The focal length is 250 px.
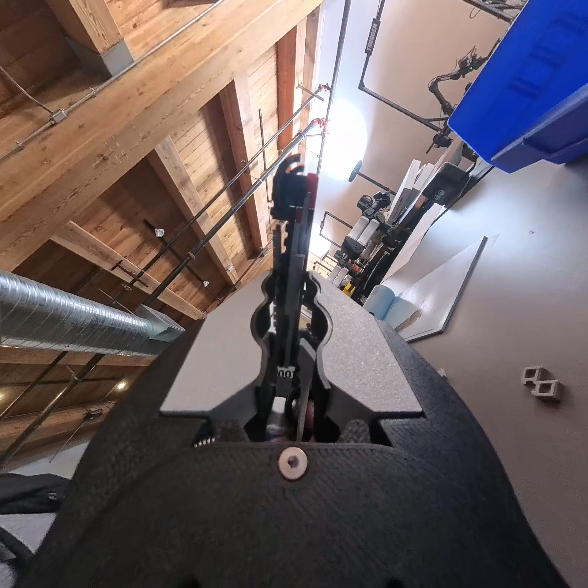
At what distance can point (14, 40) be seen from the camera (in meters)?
1.561

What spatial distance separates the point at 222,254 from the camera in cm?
474.7

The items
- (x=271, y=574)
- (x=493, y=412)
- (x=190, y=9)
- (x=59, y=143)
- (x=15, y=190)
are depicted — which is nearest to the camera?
(x=271, y=574)

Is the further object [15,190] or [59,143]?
[59,143]

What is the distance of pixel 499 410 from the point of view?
0.123 metres

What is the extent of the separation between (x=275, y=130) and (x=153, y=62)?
2.854m

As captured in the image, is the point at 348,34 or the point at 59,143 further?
the point at 348,34

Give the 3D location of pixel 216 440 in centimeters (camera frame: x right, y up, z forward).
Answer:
(-1.9, -3.6, 6.1)

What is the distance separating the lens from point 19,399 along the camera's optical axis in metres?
2.478

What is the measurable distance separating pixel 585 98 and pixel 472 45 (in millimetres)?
3951

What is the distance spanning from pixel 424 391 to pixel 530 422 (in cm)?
7.9

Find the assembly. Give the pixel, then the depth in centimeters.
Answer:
(291, 254), 12.7 centimeters

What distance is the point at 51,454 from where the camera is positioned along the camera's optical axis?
3.797m

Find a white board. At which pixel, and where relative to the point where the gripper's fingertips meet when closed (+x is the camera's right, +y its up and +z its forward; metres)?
[445,286], offset (0.171, -0.006, 0.122)

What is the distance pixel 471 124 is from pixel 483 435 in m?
0.285

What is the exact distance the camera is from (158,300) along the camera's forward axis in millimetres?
4349

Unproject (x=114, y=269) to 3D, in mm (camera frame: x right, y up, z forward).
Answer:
(-2055, 275, 2818)

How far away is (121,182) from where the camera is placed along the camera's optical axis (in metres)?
2.644

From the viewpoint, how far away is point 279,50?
3.376 metres
